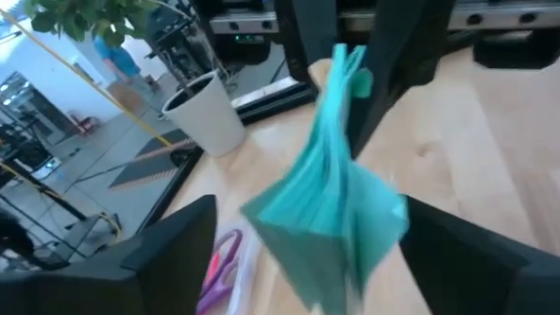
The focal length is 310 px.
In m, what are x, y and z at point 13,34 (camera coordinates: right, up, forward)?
(-4.278, 1.972, 4.828)

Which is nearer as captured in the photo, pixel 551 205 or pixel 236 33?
pixel 236 33

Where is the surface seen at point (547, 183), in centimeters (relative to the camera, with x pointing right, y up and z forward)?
(23.0, -2.3, 26.2)

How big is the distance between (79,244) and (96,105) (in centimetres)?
363.5

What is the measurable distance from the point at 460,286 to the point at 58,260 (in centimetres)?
343.3

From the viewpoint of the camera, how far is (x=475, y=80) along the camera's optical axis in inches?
16.32

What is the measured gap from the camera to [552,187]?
0.845 feet

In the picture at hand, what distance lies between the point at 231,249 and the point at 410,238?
0.30 metres

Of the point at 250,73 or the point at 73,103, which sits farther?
the point at 73,103

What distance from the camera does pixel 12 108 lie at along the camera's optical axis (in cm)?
479.4

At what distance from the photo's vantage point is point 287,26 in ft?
0.49

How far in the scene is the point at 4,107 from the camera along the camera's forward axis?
4741 mm

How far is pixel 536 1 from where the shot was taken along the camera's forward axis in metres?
0.13

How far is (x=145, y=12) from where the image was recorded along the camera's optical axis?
50.4cm

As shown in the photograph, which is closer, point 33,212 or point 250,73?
point 33,212

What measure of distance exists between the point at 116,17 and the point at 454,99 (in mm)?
504

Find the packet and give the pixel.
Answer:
(337,210)

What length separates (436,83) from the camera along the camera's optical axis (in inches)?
17.88
